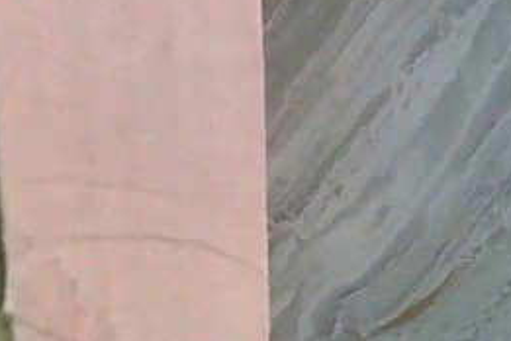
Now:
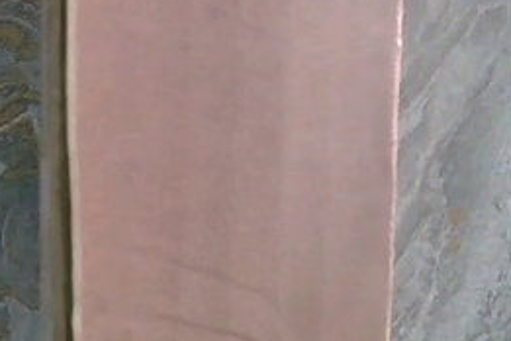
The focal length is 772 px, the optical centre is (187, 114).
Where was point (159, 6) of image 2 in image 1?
moved
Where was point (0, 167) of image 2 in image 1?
hidden
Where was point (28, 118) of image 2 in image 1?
out of view
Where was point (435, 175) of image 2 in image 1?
out of view
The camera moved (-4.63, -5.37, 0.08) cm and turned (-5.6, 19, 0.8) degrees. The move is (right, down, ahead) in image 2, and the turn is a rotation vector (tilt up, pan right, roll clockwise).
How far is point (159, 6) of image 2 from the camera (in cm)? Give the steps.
Match in image 1: it moved, so can't triangulate
Depth: about 6.4 cm
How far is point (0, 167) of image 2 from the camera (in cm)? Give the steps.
Match in image 1: hidden, so can't triangulate
Depth: about 19.4 cm
